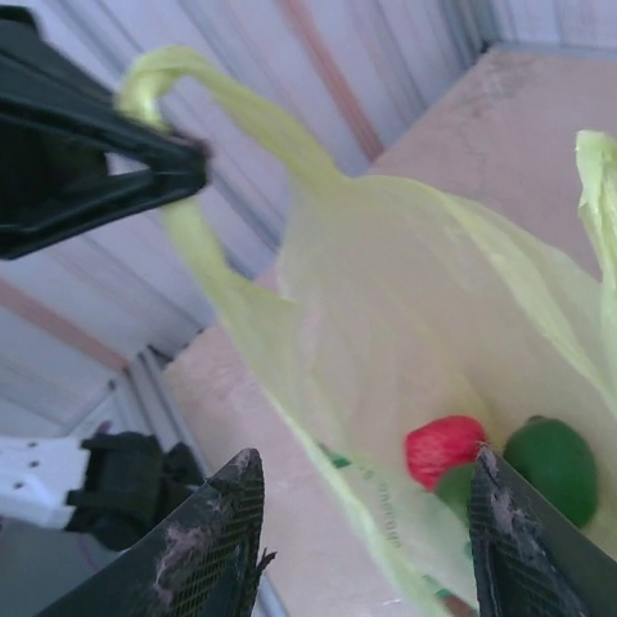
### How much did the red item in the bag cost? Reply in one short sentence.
I can't tell its price from the photo.

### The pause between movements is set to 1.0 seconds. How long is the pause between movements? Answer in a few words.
1.0 seconds

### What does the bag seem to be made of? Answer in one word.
Plastic

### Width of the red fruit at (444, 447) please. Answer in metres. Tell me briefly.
About 0.041 m.

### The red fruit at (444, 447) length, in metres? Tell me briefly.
Maybe 0.069 m.

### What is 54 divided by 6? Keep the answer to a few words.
It is 9

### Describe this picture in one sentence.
A black robot gripper holds up one handle of a pale yellow-green bag with red and green items inside, while the camera's own gripper fingers show at the bottom.

